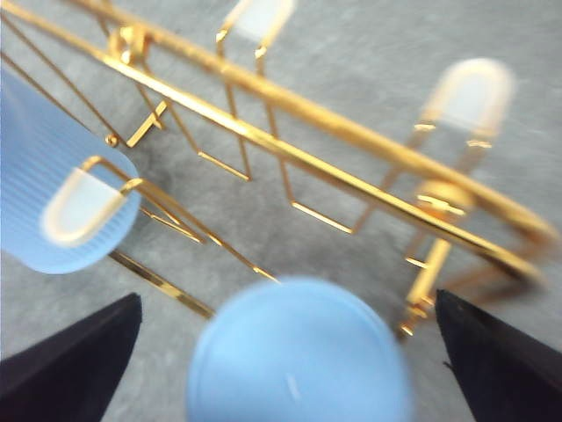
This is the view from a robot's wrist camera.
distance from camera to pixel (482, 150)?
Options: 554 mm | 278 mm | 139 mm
278 mm
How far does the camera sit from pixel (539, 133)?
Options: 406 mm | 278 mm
278 mm
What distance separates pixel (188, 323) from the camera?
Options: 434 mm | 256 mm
256 mm
